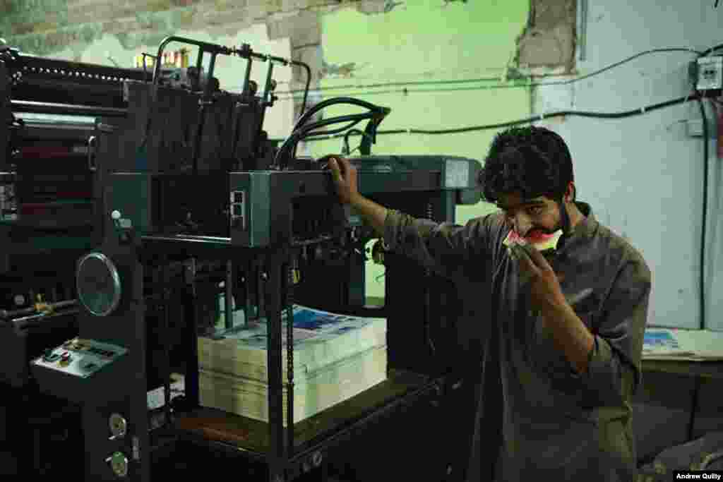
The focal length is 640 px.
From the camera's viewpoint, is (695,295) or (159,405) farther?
(695,295)

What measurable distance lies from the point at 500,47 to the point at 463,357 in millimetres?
1316

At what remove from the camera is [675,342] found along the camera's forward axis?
2.07m

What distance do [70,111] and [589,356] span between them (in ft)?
4.62

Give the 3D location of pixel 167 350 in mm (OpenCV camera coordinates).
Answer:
(-397, 224, 1310)

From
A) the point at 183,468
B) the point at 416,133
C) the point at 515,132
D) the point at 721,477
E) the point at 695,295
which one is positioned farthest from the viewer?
the point at 416,133

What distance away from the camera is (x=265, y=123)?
10.2ft

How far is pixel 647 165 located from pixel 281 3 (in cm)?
179

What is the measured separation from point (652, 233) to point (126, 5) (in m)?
2.96

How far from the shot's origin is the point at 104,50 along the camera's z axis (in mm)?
3676

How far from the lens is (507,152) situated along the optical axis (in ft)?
3.95

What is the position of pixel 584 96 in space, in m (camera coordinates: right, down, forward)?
(0.81, -0.53, 2.33)

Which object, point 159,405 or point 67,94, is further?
point 67,94

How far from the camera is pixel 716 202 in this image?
7.09 feet

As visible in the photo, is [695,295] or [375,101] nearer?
[695,295]

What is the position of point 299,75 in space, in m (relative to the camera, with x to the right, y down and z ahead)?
(-0.29, -0.77, 2.96)

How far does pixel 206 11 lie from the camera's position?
10.6 ft

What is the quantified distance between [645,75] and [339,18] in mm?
1292

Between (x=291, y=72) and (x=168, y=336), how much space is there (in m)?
1.94

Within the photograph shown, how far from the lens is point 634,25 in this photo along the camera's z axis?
2.23 m

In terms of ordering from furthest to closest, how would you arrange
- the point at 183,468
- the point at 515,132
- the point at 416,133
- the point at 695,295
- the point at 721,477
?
the point at 416,133 > the point at 695,295 > the point at 721,477 > the point at 183,468 > the point at 515,132

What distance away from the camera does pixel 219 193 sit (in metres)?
1.26

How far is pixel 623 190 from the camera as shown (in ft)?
7.52
